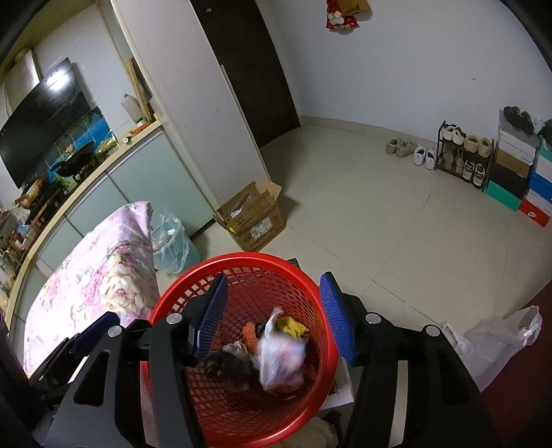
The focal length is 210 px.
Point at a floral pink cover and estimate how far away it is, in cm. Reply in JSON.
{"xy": [108, 273], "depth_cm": 26.5}
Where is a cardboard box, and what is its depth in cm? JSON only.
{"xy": [252, 216], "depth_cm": 100.3}
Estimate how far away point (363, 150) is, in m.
1.474
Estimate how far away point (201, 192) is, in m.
1.241
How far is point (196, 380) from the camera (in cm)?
20.2
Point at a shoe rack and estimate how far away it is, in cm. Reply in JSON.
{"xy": [443, 145], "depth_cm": 98.1}
